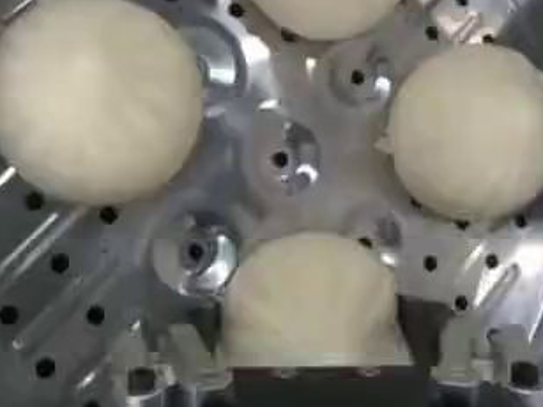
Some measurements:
1. Is it more than 50 centimeters from the camera to the perforated floor @ [52, 268]?
A. Yes
B. No
B
2. distance from camera to pixel [404, 163]?
A. 74 centimeters
B. 34 centimeters
C. 23 centimeters
D. 50 centimeters
C
3. the depth at pixel [186, 253]?
A. 13 centimeters
B. 23 centimeters
C. 7 centimeters
D. 41 centimeters
B
4. Give the depth of pixel [48, 11] relative to the camera.
A. 12 centimeters
B. 44 centimeters
C. 29 centimeters
D. 19 centimeters
D
5. Judging by depth only, is pixel [190, 264] nearer to the viewer than pixel [13, 61]?
A. No
B. Yes
A
6. distance from camera to pixel [264, 126]?
A. 5 centimeters
B. 24 centimeters
C. 11 centimeters
B
7. Estimate how far pixel [190, 264] lies from pixel [13, 61] in the physical scene.
A. 92 centimeters
B. 43 centimeters
C. 20 centimeters
D. 10 centimeters
D
